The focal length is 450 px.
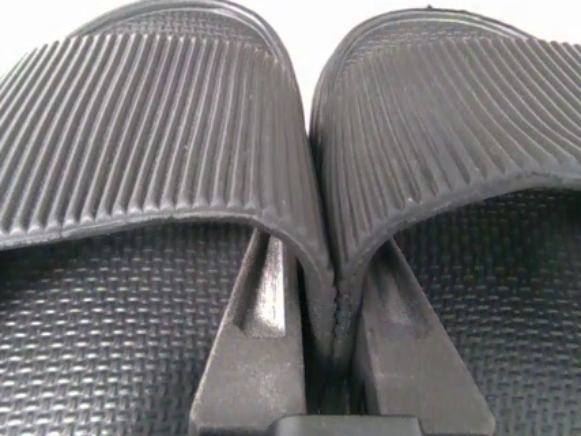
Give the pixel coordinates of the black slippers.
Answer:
[124,131]

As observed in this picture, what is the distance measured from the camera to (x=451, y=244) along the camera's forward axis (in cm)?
11.8

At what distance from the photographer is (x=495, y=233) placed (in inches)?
4.74

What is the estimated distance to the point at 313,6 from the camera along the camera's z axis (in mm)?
262

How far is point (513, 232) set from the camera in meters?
0.12

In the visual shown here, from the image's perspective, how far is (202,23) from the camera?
148 mm
